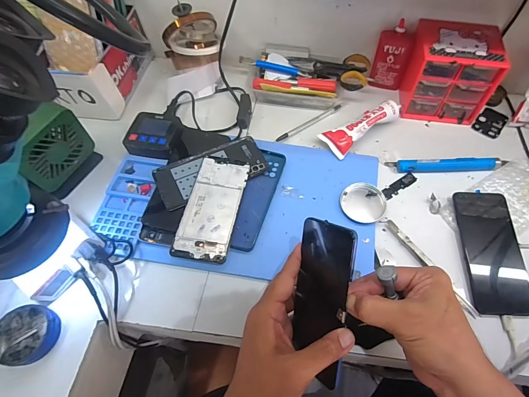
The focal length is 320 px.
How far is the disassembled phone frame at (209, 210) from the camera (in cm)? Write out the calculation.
Opposite edges: (223, 162), (196, 260)
True size ≈ 13.7 cm
Apparent size = √((223 − 196)² + (260 − 162)²) = 102 px
Depth = focal length × true size ÷ apparent size = 320 × 13.7 ÷ 102 = 43.0 cm
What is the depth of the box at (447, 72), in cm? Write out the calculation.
Opposite edges: (406, 69), (509, 69)
True size ≈ 17.3 cm
Apparent size = 509 − 406 = 103 px
Depth = focal length × true size ÷ apparent size = 320 × 17.3 ÷ 103 = 53.7 cm
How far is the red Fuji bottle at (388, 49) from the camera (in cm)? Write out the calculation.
Opposite edges: (402, 18), (383, 89)
True size ≈ 12.6 cm
Apparent size = √((402 − 383)² + (89 − 18)²) = 73 px
Depth = focal length × true size ÷ apparent size = 320 × 12.6 ÷ 73 = 55.2 cm
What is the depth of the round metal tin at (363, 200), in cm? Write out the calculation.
Opposite edges: (339, 203), (386, 203)
True size ≈ 6.8 cm
Apparent size = 386 − 339 = 47 px
Depth = focal length × true size ÷ apparent size = 320 × 6.8 ÷ 47 = 46.3 cm
